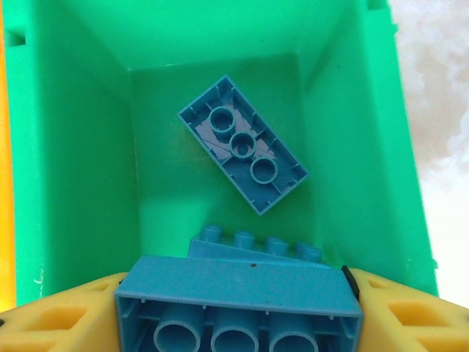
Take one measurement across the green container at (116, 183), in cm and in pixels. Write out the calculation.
True size ~ 12.0 cm
Edge pixels: (13, 151), (409, 141)
Size in pixels = sqrt((409 - 13)**2 + (151 - 141)**2) = 396 px
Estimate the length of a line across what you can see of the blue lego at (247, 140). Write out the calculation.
True size ~ 3.1 cm
Edge pixels: (218, 165), (266, 125)
Size in pixels = sqrt((266 - 218)**2 + (165 - 125)**2) = 62 px
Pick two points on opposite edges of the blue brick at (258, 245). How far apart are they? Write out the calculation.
True size ~ 6.1 cm
Edge pixels: (191, 240), (320, 250)
Size in pixels = sqrt((320 - 191)**2 + (250 - 240)**2) = 129 px
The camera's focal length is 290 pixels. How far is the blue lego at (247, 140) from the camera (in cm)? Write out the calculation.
Depth = focal length * true size / size in pixels = 290 * 3.1 / 62 = 14.5 cm
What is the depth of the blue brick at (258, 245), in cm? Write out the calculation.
Depth = focal length * true size / size in pixels = 290 * 6.1 / 129 = 13.7 cm
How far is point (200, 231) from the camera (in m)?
0.16
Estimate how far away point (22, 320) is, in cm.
6.3
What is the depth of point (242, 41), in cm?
15.1
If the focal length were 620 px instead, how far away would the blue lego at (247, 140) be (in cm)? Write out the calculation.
Depth = focal length * true size / size in pixels = 620 * 3.1 / 62 = 31.0 cm
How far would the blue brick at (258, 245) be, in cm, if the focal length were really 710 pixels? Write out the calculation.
Depth = focal length * true size / size in pixels = 710 * 6.1 / 129 = 33.6 cm
